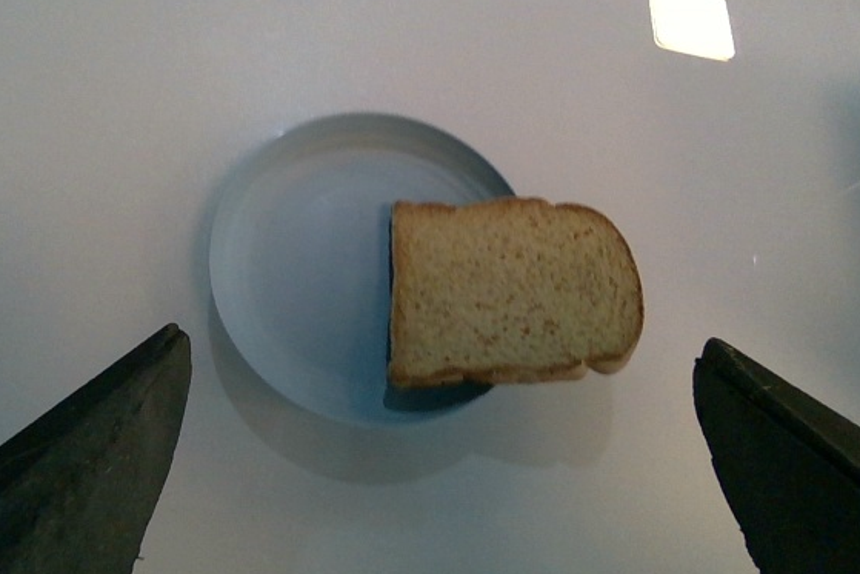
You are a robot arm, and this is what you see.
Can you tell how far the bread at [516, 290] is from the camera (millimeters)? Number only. 350
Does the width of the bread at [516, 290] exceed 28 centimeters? no
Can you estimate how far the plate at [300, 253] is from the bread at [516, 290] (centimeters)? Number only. 13.1
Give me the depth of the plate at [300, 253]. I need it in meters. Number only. 0.379
